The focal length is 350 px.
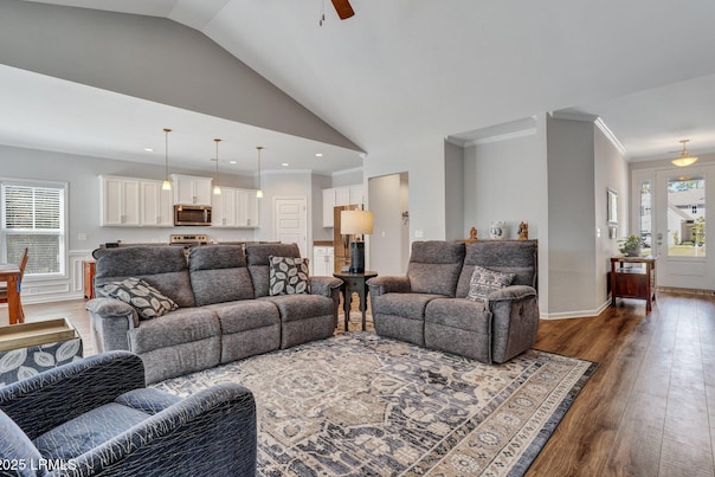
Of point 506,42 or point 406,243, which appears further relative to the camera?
point 406,243

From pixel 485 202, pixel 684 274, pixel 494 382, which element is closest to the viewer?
pixel 494 382

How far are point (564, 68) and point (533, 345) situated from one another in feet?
9.27

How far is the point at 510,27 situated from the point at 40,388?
4.15 m

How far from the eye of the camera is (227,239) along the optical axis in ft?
26.1

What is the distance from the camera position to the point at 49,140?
541cm

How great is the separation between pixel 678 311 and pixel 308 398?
5286 mm

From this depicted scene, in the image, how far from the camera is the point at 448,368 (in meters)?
2.84

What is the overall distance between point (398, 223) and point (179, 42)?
4.52 meters

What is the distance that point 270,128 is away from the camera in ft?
16.3

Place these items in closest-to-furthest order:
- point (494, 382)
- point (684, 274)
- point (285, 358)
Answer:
point (494, 382) < point (285, 358) < point (684, 274)

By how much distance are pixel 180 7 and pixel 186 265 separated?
110 inches

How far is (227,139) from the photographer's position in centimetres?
542

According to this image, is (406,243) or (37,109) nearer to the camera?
(37,109)

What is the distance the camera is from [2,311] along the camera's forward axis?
17.2ft

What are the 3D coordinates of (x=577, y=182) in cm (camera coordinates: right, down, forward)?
(285, -72, 452)

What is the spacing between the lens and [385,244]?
23.4ft

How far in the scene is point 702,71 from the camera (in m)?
3.29

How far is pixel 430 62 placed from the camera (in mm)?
3974

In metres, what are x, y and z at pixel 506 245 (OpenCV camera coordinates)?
(1.48, 0.07, 3.49)

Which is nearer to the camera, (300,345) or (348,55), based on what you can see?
(300,345)

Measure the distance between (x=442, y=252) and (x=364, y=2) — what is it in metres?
2.69

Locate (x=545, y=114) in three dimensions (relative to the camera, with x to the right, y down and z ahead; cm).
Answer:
(234, -155, 433)
